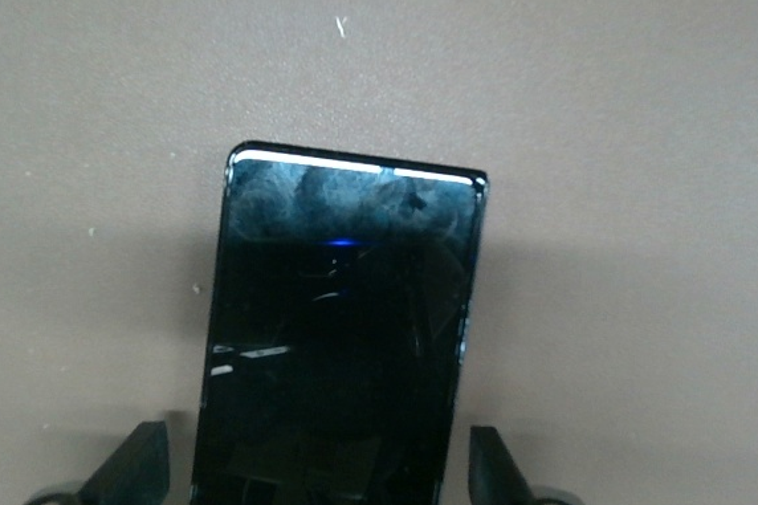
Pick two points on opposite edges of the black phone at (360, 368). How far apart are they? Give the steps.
True span ≈ 7.1 cm
Opposite edges: (206, 352), (459, 379)
Apparent span = √((459 − 206)² + (379 − 352)²) = 254 px
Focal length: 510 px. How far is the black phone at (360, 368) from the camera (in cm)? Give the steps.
Depth = focal length × true span ÷ apparent span = 510 × 7.1 ÷ 254 = 14.3 cm
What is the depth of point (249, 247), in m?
0.139
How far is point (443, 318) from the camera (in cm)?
14.2
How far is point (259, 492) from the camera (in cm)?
14.6
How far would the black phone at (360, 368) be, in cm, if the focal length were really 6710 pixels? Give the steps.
Depth = focal length × true span ÷ apparent span = 6710 × 7.1 ÷ 254 = 187.6 cm
